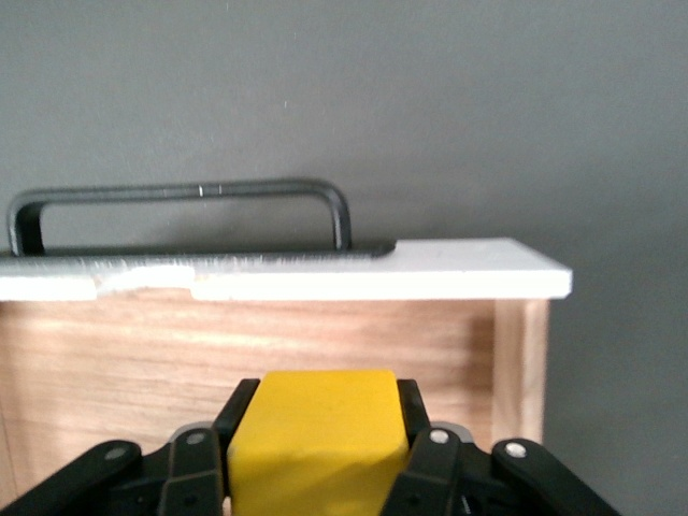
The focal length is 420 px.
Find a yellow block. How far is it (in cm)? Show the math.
Location: (318, 446)
Edge pixels: (230, 443), (406, 443)
Size in the image = 406 − 230 = 176 px
True size ≈ 4.6 cm
Depth = focal length × true size / size in the image = 420 × 4.6 / 176 = 11.0 cm
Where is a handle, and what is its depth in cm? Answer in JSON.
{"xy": [27, 206], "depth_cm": 18.7}
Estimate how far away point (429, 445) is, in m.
0.111
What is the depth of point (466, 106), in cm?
30.4
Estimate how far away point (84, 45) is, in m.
0.311
